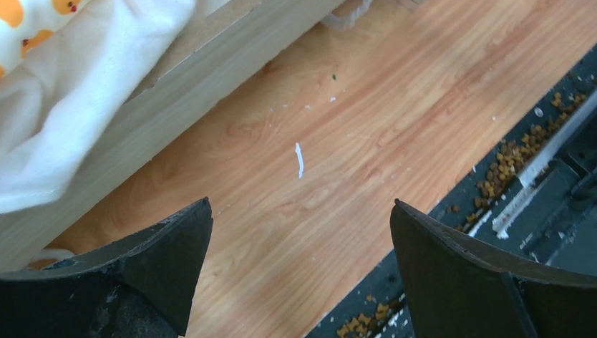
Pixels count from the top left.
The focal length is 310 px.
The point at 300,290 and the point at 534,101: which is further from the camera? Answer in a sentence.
The point at 534,101 is further away.
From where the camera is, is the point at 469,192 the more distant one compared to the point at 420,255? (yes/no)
Yes
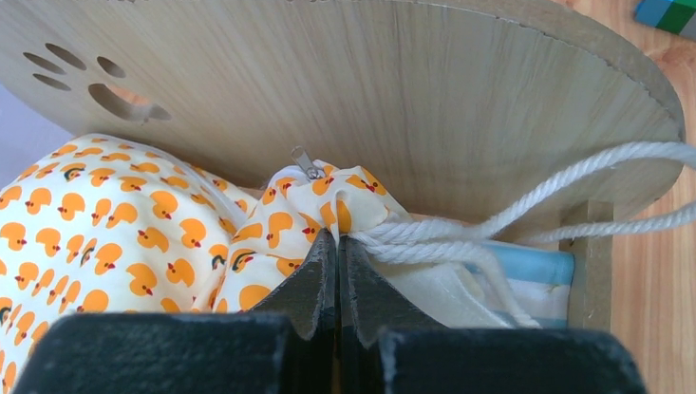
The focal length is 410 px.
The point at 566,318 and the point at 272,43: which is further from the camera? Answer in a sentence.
The point at 566,318 is further away.
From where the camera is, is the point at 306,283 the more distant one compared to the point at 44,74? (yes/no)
No
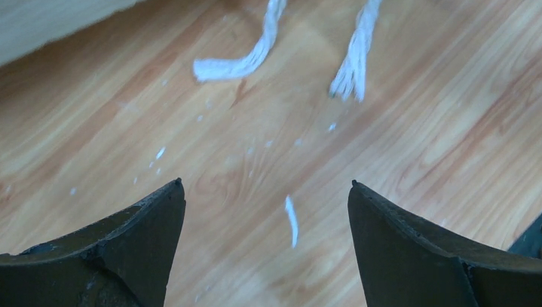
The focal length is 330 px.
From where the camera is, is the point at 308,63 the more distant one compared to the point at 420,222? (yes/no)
Yes
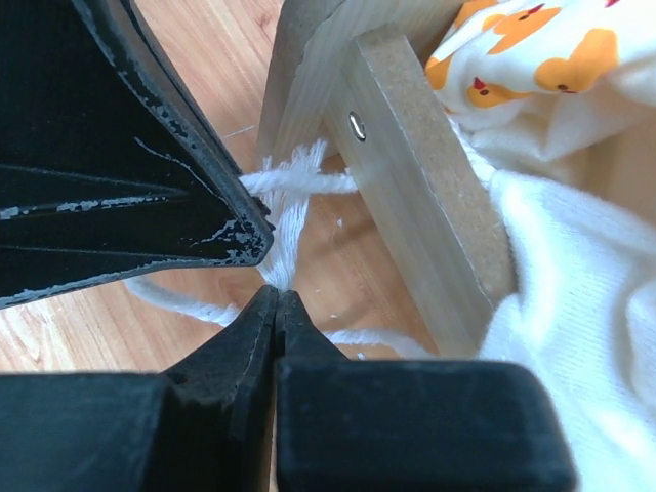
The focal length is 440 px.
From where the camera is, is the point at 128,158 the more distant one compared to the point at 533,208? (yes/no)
No
